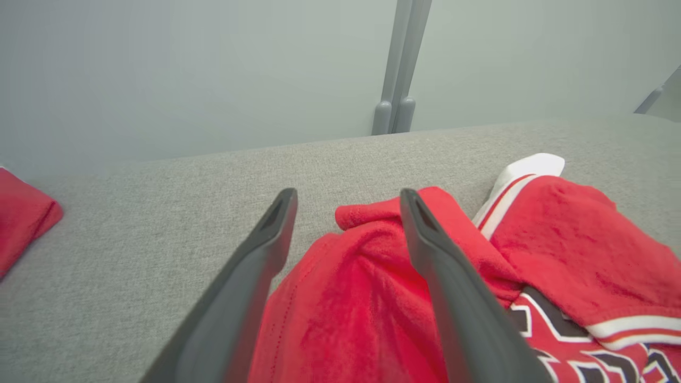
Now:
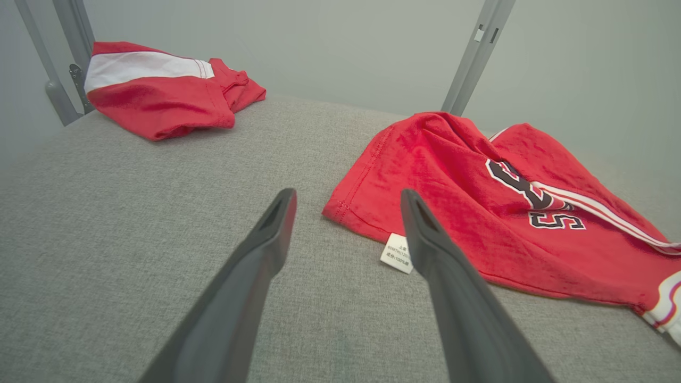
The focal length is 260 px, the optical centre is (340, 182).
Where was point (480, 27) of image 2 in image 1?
out of view
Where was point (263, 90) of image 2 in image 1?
[60, 200]
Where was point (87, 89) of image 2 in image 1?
out of view
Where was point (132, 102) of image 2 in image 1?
out of view
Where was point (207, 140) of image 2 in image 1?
out of view
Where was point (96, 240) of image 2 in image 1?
out of view
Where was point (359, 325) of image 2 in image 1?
out of view
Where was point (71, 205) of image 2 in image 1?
out of view
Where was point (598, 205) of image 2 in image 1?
out of view
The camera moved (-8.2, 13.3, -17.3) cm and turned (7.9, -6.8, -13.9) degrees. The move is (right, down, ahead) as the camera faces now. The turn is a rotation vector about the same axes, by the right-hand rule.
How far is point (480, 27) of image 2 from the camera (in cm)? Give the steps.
Match in image 1: out of view, so can't triangulate
Depth by eye: about 62.6 cm
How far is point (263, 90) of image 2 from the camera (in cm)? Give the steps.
Match in image 1: (60, 200)
Lens distortion: too large to triangulate
Depth by eye: about 39.5 cm
